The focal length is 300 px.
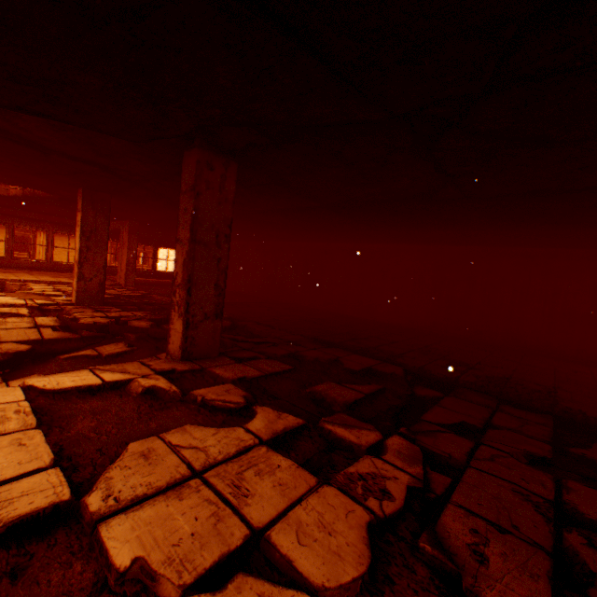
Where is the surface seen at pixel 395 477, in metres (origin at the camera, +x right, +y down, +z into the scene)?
(0.66, 1.22, 2.04)

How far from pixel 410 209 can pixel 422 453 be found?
4.15 meters

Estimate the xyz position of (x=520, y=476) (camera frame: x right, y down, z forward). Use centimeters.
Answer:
(168, 135, 226)

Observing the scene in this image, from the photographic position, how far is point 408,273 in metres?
9.74

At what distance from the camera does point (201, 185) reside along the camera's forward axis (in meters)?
3.74

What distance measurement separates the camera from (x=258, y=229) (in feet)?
33.3

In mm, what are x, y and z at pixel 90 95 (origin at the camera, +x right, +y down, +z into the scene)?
(-1573, -1531, 2252)

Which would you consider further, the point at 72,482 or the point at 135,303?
the point at 135,303

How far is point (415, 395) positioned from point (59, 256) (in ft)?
111

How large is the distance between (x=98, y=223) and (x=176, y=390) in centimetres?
621

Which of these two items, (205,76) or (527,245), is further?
(527,245)

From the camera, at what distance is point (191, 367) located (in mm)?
3684

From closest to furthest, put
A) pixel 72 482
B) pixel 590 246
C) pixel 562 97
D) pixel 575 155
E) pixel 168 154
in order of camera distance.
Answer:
pixel 72 482, pixel 562 97, pixel 575 155, pixel 168 154, pixel 590 246

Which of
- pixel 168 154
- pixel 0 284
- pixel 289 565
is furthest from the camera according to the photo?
pixel 0 284

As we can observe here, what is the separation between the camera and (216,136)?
334 centimetres

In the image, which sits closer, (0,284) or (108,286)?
(0,284)

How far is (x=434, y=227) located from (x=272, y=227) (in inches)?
187

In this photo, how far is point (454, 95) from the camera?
215 centimetres

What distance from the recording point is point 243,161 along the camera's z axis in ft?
13.5

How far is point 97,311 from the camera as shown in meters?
6.68

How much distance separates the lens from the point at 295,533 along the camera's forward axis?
1506 millimetres

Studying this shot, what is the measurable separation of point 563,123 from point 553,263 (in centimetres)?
664

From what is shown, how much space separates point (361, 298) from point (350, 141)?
26.2ft
